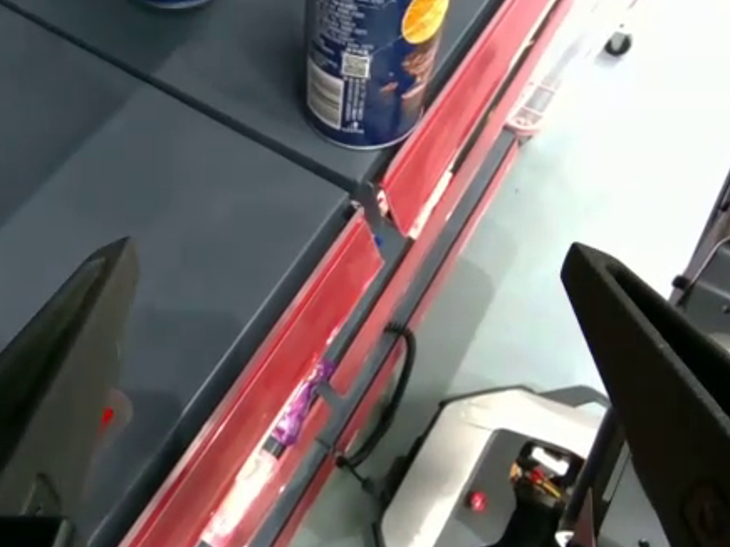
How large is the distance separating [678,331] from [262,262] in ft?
0.617

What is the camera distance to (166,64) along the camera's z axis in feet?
1.015

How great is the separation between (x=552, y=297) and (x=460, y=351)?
253 mm

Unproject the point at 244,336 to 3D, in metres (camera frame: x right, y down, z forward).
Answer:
(-0.055, 0.029, 0.247)

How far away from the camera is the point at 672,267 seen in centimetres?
133.5

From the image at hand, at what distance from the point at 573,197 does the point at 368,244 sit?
3.925 ft

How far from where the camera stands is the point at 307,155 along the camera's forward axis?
0.292 meters

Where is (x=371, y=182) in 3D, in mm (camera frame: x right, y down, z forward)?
(2, -47, 293)

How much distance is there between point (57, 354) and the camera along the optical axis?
8.4 centimetres

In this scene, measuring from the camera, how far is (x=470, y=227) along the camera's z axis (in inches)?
50.47

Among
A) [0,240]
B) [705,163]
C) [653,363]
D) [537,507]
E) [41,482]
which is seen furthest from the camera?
[705,163]

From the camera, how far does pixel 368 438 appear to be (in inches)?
40.69

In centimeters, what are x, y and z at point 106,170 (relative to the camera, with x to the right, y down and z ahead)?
(-13.4, -5.3, 27.7)

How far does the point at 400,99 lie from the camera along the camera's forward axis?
269mm

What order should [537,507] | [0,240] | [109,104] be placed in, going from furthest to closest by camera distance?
[537,507]
[109,104]
[0,240]

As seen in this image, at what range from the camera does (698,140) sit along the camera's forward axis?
4.960ft

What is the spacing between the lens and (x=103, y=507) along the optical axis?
20.8 cm

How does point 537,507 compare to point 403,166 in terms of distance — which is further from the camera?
point 537,507

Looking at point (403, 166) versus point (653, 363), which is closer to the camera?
point (653, 363)

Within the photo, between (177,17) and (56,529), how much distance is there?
333 millimetres

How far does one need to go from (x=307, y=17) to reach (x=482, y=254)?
41.98 inches

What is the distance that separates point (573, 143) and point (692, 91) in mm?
415
